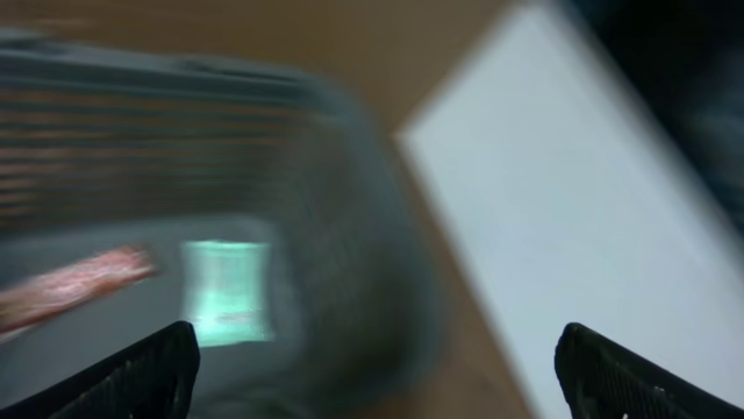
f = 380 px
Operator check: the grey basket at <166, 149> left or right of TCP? left
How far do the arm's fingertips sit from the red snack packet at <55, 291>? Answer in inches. 17.2
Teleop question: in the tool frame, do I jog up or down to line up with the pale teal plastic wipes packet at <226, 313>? down
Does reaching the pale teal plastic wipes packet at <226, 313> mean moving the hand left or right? left
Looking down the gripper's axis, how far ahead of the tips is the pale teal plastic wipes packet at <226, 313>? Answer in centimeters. 28.4
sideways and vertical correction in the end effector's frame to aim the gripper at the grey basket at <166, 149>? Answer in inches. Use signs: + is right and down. [-8.1, 1.5]
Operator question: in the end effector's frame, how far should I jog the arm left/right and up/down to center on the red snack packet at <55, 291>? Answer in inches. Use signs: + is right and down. [-12.8, 6.7]
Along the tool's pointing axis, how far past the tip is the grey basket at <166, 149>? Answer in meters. 0.291
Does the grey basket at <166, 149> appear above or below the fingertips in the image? above
